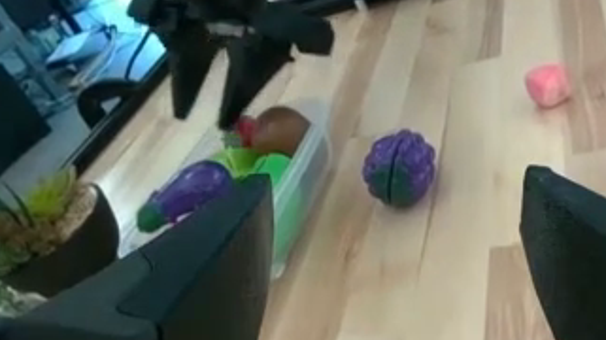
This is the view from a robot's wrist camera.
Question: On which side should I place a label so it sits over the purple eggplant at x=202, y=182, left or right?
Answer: left

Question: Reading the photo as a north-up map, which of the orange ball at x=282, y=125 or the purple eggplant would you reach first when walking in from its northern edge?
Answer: the orange ball

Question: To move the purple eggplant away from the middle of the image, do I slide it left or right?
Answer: left

